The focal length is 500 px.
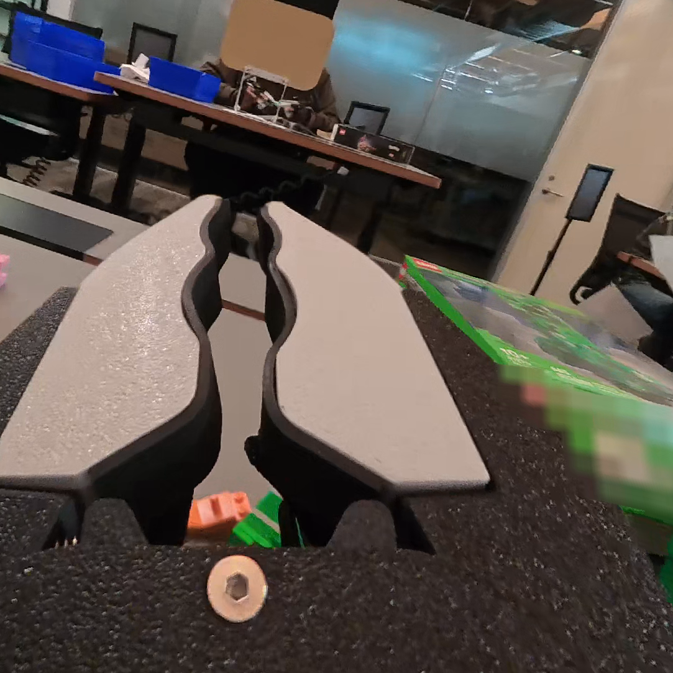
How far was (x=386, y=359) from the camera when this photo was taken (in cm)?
8.5

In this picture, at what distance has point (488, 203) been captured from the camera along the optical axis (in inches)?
159.25

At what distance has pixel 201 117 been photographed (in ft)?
5.32

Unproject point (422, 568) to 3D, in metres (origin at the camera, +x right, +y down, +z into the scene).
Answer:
(0.008, 0.022, 0.059)

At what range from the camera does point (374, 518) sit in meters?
0.07

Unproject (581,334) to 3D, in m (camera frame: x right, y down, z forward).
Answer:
(0.224, -0.013, 0.538)

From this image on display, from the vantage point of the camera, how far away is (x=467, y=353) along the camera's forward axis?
0.09 meters

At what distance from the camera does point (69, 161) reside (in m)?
3.19

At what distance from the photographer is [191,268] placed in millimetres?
95

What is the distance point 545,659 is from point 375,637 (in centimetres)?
1.5

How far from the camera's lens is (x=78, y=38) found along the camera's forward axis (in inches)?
61.61

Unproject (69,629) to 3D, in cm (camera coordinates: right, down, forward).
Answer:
(-2.5, 2.6, 4.8)

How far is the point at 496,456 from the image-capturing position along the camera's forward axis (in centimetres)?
7.5
